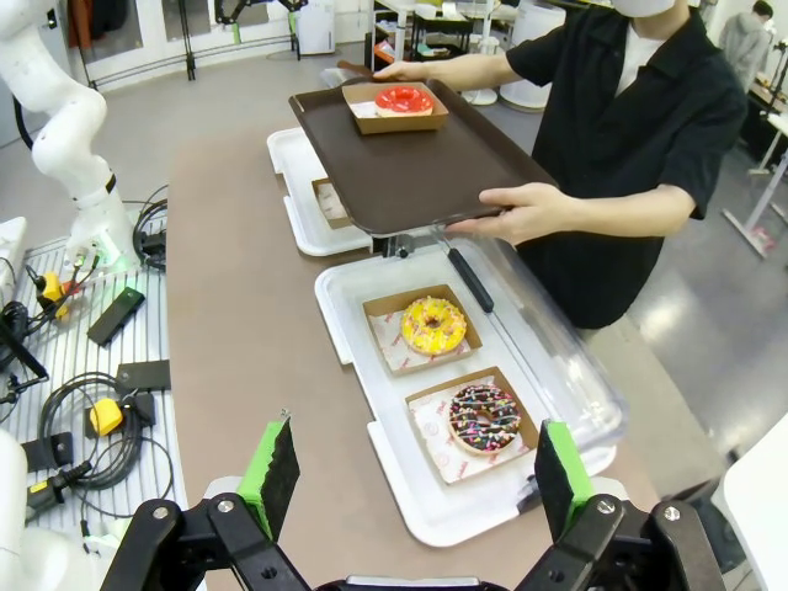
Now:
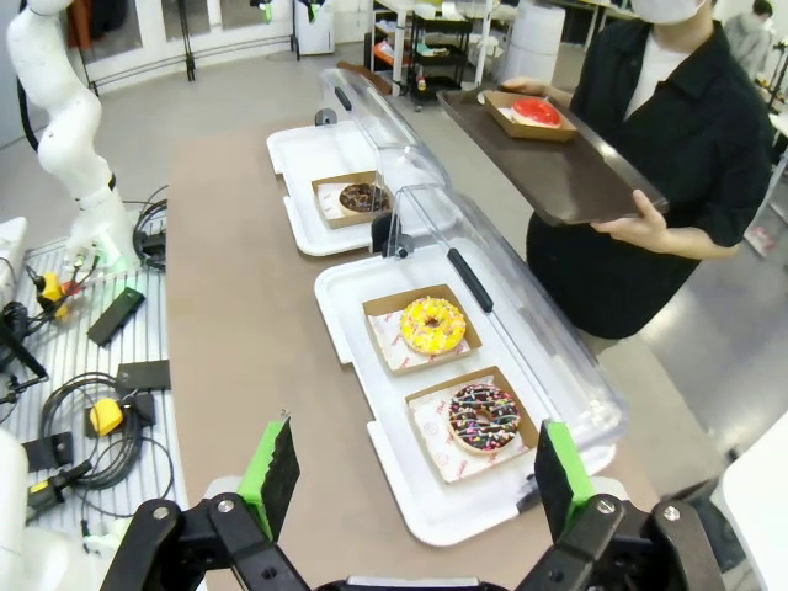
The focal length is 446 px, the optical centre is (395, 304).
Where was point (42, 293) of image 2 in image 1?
[42, 293]
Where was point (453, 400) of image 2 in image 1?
[454, 401]
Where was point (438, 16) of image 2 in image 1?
[439, 16]
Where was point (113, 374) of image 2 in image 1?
[113, 374]
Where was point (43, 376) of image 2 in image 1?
[43, 376]
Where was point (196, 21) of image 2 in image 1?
[196, 21]
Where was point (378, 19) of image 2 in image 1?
[379, 19]
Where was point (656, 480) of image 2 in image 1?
[657, 481]
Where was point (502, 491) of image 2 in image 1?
[503, 492]
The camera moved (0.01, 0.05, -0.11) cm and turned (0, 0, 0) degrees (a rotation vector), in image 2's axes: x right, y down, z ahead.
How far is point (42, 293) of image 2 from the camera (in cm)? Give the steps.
Same point in image 1: (42, 293)
Lens distortion: too large to triangulate
Depth ≈ 76.6 cm
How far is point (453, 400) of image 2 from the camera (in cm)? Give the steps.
Same point in image 1: (454, 401)
Lens distortion: small
With the camera's turn undone = (454, 401) rotated by (0, 0, 0) degrees = (454, 401)
Shift in x = 454 - 453 = 1 px, too small to triangulate
Depth ≈ 56.4 cm
